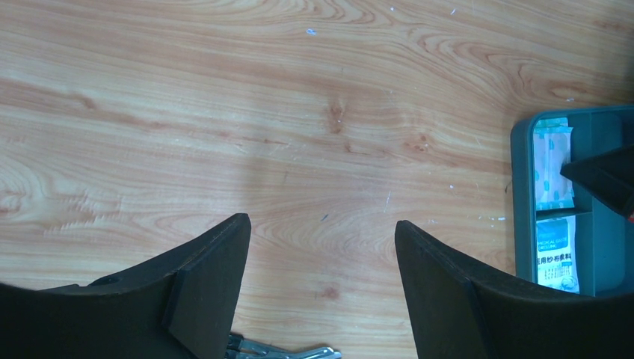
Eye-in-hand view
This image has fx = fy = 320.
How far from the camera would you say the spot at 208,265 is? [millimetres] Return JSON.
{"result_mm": 96}
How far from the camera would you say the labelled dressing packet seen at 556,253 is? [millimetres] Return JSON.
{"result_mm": 345}
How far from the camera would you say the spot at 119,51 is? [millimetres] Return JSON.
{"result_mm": 266}
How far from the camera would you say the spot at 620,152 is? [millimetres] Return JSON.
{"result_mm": 288}
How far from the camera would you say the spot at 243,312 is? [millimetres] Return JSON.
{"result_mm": 299}
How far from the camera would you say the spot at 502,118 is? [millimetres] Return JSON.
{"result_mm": 336}
